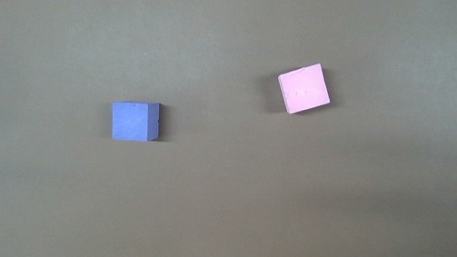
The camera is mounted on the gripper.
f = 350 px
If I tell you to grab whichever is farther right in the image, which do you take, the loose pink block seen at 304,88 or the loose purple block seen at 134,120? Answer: The loose pink block.
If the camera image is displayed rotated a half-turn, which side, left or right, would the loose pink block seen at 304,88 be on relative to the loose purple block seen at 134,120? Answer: Left.
